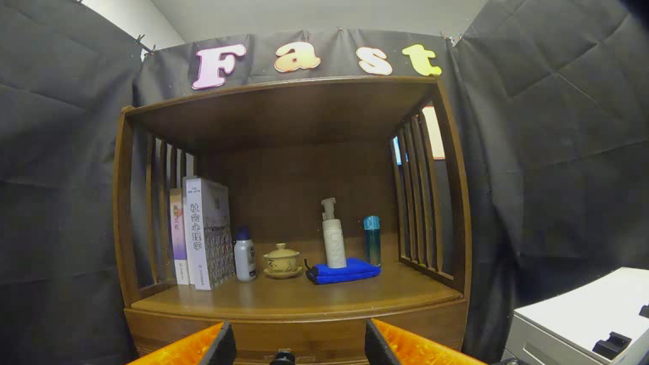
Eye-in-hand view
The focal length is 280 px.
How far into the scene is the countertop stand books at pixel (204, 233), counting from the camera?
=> Around 48.4 cm
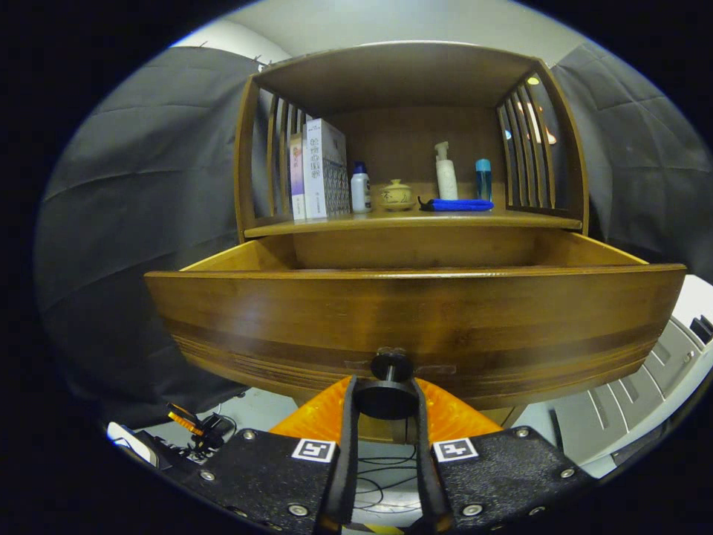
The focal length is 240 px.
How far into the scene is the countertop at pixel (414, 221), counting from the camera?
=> Around 30.2 cm
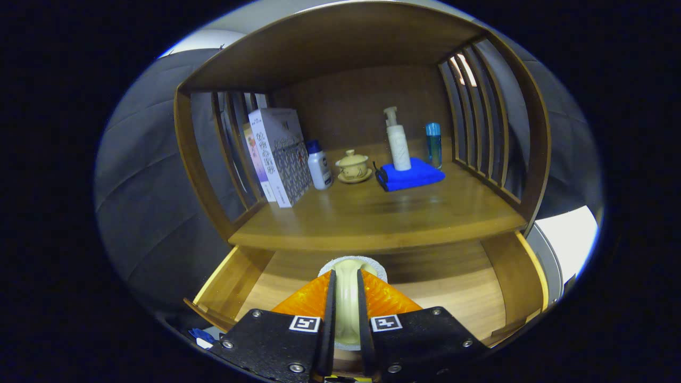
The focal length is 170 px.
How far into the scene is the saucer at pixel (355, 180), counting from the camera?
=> Around 40.7 cm
